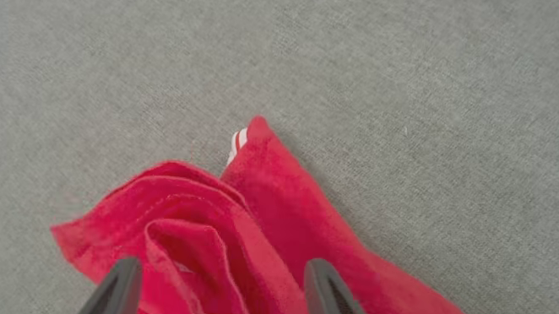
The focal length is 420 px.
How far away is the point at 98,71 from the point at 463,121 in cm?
21.9

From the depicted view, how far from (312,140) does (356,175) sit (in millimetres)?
30

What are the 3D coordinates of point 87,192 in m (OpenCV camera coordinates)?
(-0.114, 0.019, 0.235)

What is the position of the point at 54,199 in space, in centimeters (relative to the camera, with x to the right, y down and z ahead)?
(-13.7, 2.4, 23.7)

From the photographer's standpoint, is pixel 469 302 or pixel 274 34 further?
pixel 274 34

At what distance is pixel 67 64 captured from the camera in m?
0.28

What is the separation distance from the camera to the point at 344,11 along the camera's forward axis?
268 millimetres

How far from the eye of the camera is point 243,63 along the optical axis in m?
0.26

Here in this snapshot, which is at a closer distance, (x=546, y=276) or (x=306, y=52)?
(x=546, y=276)

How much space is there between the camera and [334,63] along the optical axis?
9.86 inches

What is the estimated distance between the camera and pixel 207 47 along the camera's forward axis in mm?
268

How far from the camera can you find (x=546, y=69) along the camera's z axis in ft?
0.78

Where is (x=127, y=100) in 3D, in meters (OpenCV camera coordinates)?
(-0.095, -0.036, 0.259)

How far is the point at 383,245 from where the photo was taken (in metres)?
0.20

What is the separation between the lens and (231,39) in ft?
0.88

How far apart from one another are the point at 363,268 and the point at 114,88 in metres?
0.19

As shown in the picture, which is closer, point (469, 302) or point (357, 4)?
point (469, 302)

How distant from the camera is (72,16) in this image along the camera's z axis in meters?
0.30

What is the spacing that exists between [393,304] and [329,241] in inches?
1.39

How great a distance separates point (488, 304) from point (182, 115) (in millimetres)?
183

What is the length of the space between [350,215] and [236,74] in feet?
0.36
